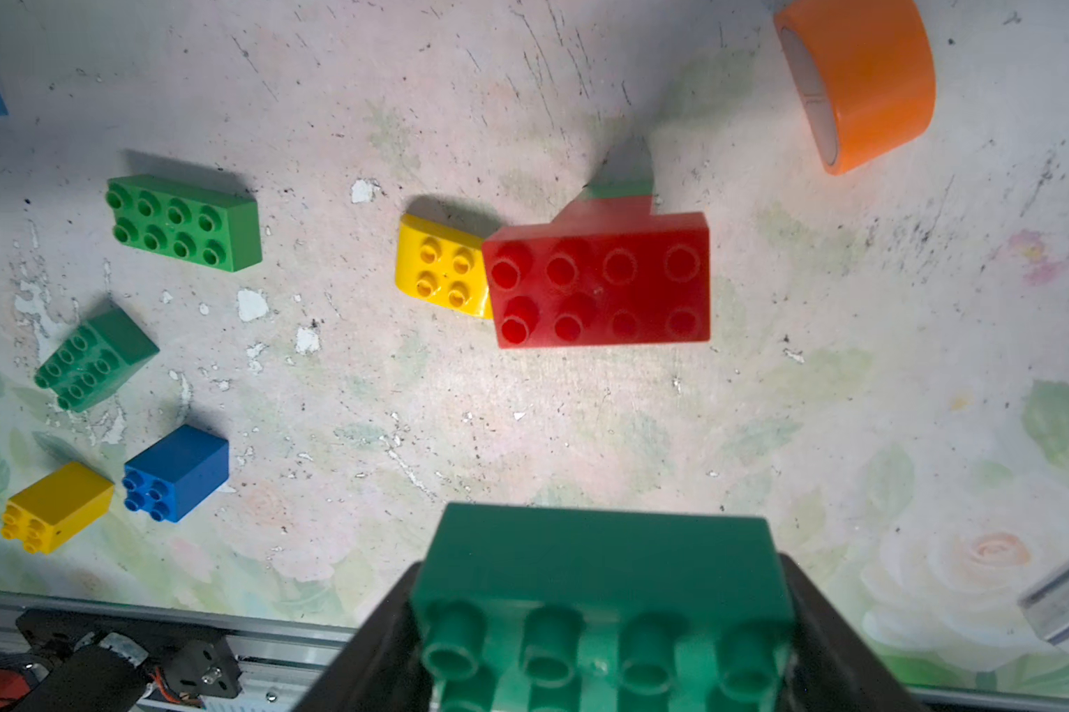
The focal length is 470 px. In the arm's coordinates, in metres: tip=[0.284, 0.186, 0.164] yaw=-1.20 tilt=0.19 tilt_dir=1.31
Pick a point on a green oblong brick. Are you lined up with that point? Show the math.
Green oblong brick: pixel (601, 563)
Where the gripper would land: (591, 577)
Error right in the image ≈ 0.003 m
Error up in the image ≈ 0.014 m
Image right, in the arm's axes = (cos(yaw), sin(yaw)) = (cos(-1.20), sin(-1.20)) = (0.362, -0.932)
Image up, in the arm's axes = (-sin(yaw), cos(yaw)) = (0.932, 0.362)
Move = error right · image right + error up · image up = 0.003 · (0.362, -0.932) + 0.014 · (0.932, 0.362) = (0.014, 0.002) m
New position = tip + move = (0.284, 0.186) + (0.014, 0.002) = (0.298, 0.188) m
Distance to move = √(0.014² + 0.002²) = 0.014 m
Lined up (within 0.02 m)? 0.014 < 0.02, so yes
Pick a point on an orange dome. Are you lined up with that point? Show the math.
Orange dome: pixel (854, 63)
Where the gripper would land: (591, 577)
Error right in the image ≈ 0.070 m
Error up in the image ≈ 0.098 m
Image right, in the arm's axes = (cos(yaw), sin(yaw)) = (cos(-1.20), sin(-1.20)) = (0.362, -0.932)
Image up, in the arm's axes = (-sin(yaw), cos(yaw)) = (0.932, 0.362)
Move = error right · image right + error up · image up = 0.070 · (0.362, -0.932) + 0.098 · (0.932, 0.362) = (0.117, -0.030) m
New position = tip + move = (0.284, 0.186) + (0.117, -0.030) = (0.401, 0.156) m
Distance to move = √(0.117² + (-0.030)²) = 0.121 m
Lined up (within 0.02 m)? 0.121 ≥ 0.02, so no
